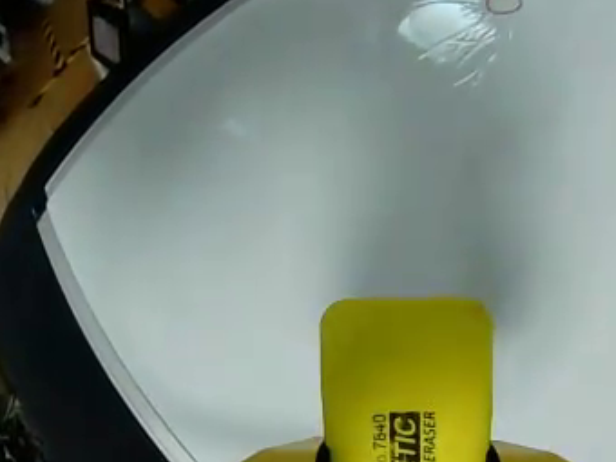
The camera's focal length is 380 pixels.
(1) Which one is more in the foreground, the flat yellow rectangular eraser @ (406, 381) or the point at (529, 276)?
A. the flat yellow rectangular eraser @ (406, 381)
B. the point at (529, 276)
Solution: A
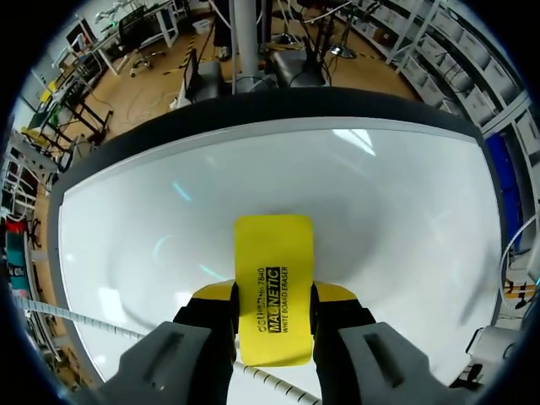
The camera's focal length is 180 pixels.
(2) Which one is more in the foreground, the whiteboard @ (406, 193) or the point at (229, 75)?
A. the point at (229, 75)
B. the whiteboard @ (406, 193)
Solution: B
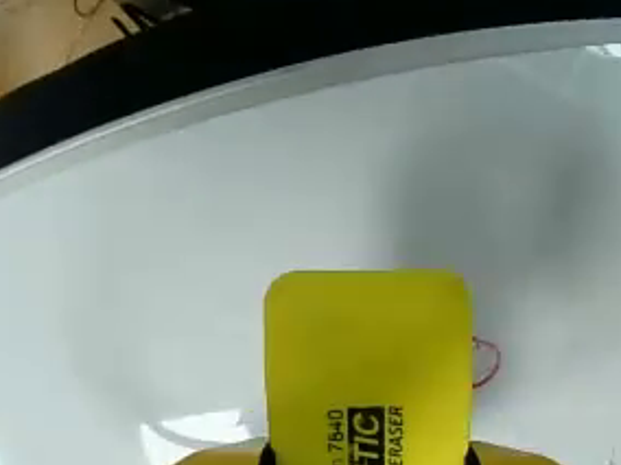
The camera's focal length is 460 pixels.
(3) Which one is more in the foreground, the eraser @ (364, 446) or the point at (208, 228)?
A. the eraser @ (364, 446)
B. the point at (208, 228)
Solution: A
